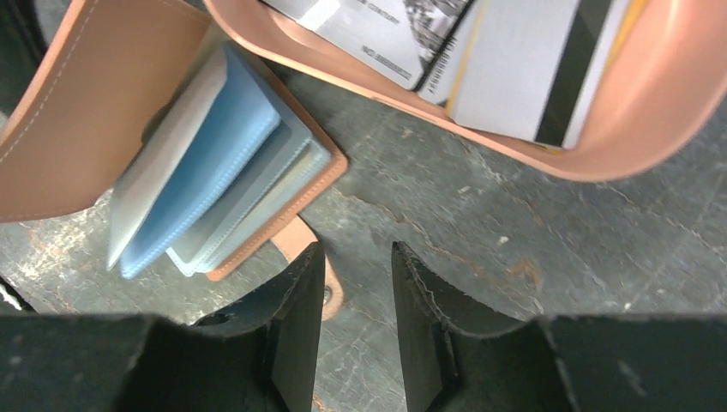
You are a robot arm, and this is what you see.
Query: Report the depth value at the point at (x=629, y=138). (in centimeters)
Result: 14.7
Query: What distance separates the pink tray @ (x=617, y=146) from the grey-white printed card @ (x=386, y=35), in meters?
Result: 0.107
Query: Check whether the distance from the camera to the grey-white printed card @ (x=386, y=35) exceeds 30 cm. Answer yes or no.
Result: No.
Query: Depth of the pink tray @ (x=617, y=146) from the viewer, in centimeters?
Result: 14.9
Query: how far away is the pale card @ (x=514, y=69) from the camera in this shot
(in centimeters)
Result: 15.7
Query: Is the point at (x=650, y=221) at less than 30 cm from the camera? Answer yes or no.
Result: Yes.
